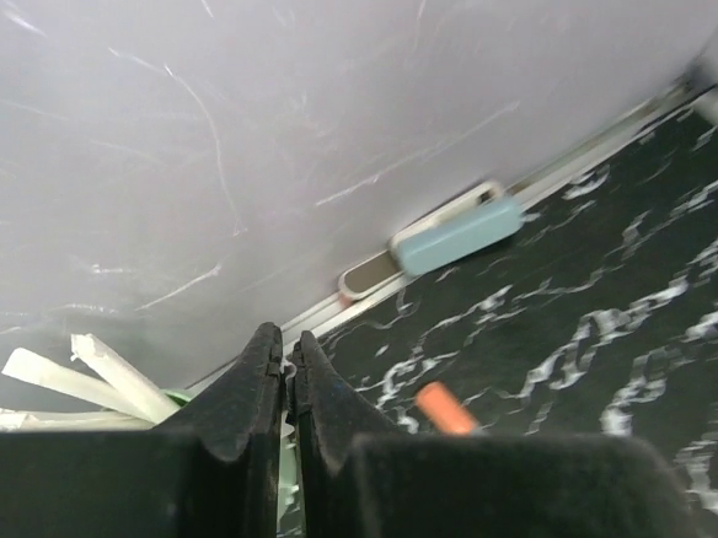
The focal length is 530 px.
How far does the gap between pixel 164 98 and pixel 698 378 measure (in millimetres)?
421

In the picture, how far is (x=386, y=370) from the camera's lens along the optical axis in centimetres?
44.3

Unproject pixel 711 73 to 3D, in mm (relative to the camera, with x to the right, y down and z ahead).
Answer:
(307, -172, 506)

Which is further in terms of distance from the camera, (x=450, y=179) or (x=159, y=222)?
(x=450, y=179)

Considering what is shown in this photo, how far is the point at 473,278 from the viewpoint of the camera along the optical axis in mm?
461

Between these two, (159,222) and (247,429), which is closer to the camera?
(247,429)

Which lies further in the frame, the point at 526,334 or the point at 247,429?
the point at 526,334

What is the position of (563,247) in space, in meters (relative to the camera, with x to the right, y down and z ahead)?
(0.168, -0.018, 0.463)

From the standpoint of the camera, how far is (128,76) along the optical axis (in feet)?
0.605

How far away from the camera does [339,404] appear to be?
0.298 ft

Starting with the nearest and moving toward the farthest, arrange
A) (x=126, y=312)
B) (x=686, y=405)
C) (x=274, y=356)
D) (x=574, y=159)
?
(x=274, y=356) → (x=126, y=312) → (x=686, y=405) → (x=574, y=159)

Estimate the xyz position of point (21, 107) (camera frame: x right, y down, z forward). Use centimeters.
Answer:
(-11.5, -5.5, 16.9)

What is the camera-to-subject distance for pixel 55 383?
251 mm

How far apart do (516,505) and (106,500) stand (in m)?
0.024

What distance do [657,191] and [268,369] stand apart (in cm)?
45.7

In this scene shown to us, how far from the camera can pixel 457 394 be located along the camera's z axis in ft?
1.415

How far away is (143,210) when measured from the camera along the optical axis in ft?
0.810

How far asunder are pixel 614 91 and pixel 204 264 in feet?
1.214

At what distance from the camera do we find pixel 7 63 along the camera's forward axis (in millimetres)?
154

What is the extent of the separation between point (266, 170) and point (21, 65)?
135 millimetres

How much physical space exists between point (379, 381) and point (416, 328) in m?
0.054

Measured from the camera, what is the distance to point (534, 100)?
39.8cm

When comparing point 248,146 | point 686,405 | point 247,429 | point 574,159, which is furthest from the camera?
point 574,159
